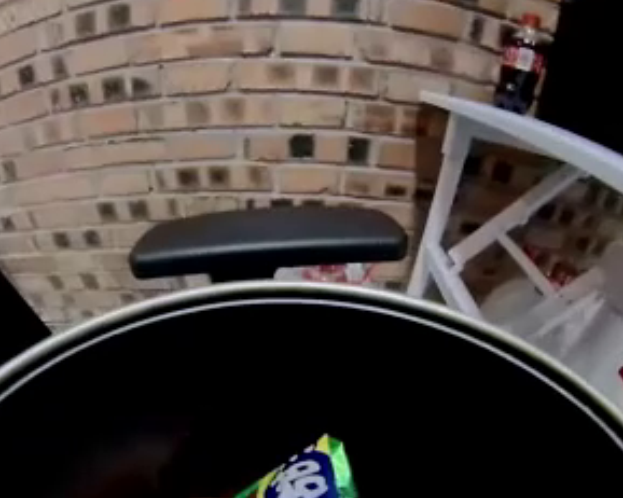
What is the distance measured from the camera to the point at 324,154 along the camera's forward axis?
0.61 metres

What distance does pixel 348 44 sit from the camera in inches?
20.34

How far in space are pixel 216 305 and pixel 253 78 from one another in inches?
21.12

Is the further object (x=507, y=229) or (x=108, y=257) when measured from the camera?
(x=108, y=257)

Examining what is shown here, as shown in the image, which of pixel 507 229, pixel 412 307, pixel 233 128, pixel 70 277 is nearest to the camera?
pixel 412 307

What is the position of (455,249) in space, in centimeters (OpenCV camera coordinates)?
(21.2, -0.6, 46.9)

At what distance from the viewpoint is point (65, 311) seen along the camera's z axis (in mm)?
757

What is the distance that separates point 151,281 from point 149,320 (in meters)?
0.71

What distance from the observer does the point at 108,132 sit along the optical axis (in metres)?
0.56

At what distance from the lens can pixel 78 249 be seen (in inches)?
26.53

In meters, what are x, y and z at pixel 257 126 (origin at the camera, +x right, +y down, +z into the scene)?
(-0.092, -0.219, 0.579)

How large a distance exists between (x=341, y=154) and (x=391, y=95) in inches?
5.17

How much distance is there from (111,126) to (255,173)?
28.5cm

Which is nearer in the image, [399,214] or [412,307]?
[412,307]

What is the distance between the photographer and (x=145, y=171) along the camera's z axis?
604 millimetres

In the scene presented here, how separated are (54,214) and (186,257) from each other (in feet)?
1.98

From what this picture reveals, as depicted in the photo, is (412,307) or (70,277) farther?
(70,277)

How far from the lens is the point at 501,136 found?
466 mm

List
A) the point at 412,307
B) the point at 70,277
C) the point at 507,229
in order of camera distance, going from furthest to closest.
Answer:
the point at 70,277 → the point at 507,229 → the point at 412,307

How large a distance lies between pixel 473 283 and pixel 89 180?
0.86 m

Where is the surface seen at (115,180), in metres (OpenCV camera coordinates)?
(-0.385, -0.155, 0.607)

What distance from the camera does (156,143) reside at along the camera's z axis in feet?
1.91

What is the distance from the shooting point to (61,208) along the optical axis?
2.045 feet
